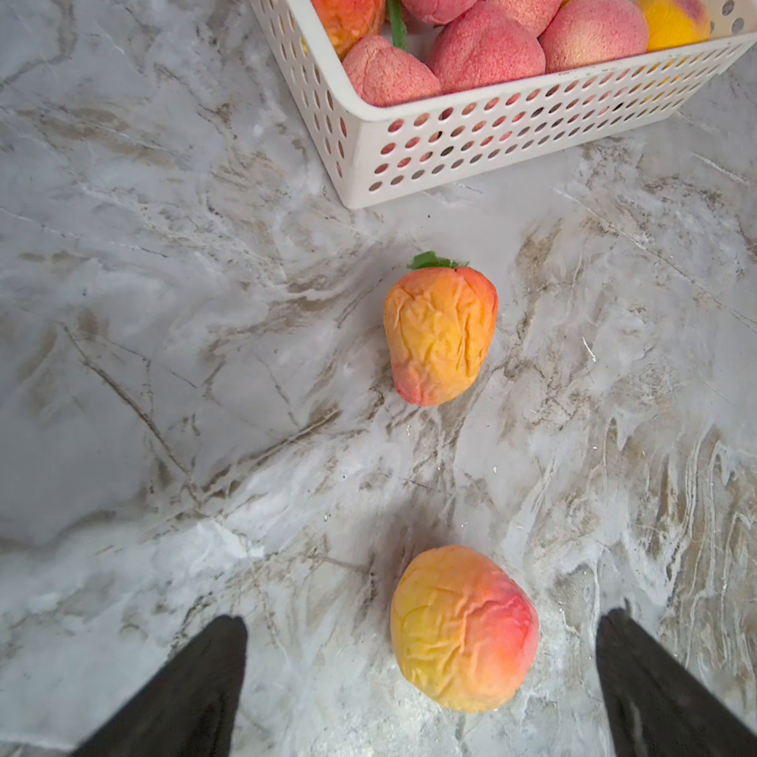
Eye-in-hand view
is the round pink-blushed peach at (485, 51) left of the gripper? True or false? false
To reach the basket at (397, 151), does the gripper need to move down or up in the image? up
fingertips short of the basket at (397, 151) after moving the gripper 430 millimeters forward? True or false? false
Is the basket at (397, 151) located right or left of the gripper in the camera view? left
Would advancing the gripper 100 millimeters along its pointing direction leave the fingertips short of the point level with the round pink-blushed peach at (485, 51)? True or false? true
